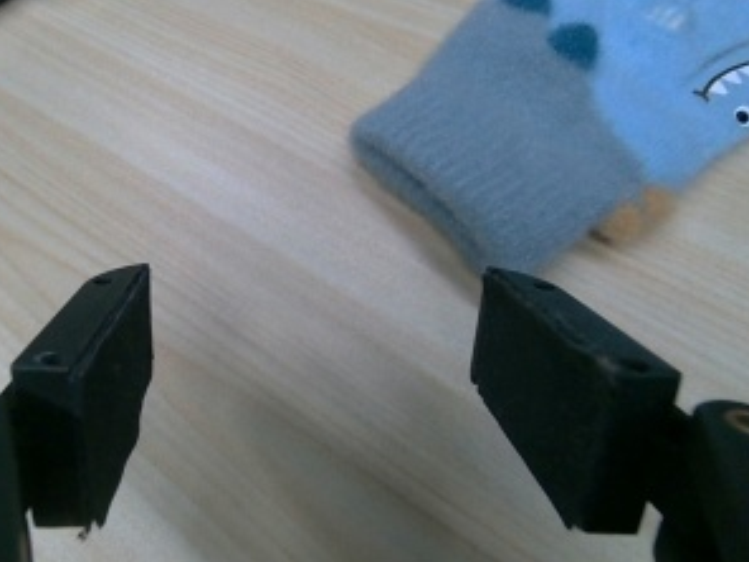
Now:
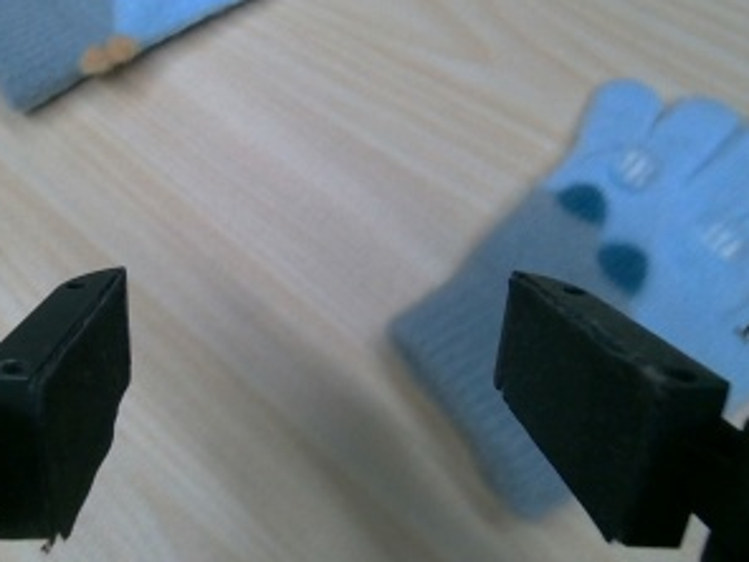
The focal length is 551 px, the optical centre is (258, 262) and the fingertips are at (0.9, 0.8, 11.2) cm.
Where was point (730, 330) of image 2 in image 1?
[689, 92]
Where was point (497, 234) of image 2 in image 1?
[452, 39]
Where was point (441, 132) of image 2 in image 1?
out of view
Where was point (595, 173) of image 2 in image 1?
out of view
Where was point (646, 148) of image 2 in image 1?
out of view
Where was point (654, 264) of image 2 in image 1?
[605, 45]
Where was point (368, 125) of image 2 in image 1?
out of view
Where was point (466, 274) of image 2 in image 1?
[425, 75]
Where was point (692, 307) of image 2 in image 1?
[648, 75]
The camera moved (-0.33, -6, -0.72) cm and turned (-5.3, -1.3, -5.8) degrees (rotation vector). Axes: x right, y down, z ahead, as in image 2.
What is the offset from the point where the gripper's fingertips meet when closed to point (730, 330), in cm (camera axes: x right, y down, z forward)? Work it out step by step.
Same point in image 1: (689, 92)
Lens distortion: small
Corrected for the turn = (689, 92) rotated by (5.3, 1.3, 5.8) degrees = (742, 79)
Shift in y = 79 − 330 = -251 px
Pixels from centre = 79 − 262 = -183 px
Depth = (focal length × move down − pixels from centre × move ahead) ÷ shift = (551 × (-6) − (-183) × (-0.72)) ÷ (-251) = (-3306 − 131.76) ÷ (-251) = -3437.76 ÷ (-251) = 13.7 cm
Right of the camera ≈ 11.9 cm
Down from the camera ≈ 1.7 cm
Offset = (right, down, depth) − fingertips = (11.9, 1.7, 13.7) − (0.9, 0.8, 11.2) = (11.0, 0.9, 2.5) cm
Is that point where the fingertips would close? no
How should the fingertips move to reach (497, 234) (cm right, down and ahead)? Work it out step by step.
Same point in image 1: (452, 39)
Lens distortion: small
Corrected for the turn = (452, 39) rotated by (5.3, 1.3, 5.8) degrees = (500, -2)
Shift in y = -2 − 234 = -236 px
Pixels from centre = -2 − 262 = -264 px
Depth = (focal length × move down − pixels from centre × move ahead) ÷ shift = (551 × (-6) − (-264) × (-0.72)) ÷ (-236) = (-3306 − 190.08) ÷ (-236) = -3496.08 ÷ (-236) = 14.8 cm
Right of the camera = (x − centre x) × depth ÷ focal length = (497 − 258) × 14.8 ÷ 551 = 6.4 cm
Down from the camera = (y − centre y) × depth ÷ focal length = (234 − 262) × 14.8 ÷ 551 = -0.8 cm
Offset = (right, down, depth) − fingertips = (6.4, -0.8, 14.8) − (0.9, 0.8, 11.2) = (5.5, -1.6, 3.6) cm
Is that point where the fingertips would close? no
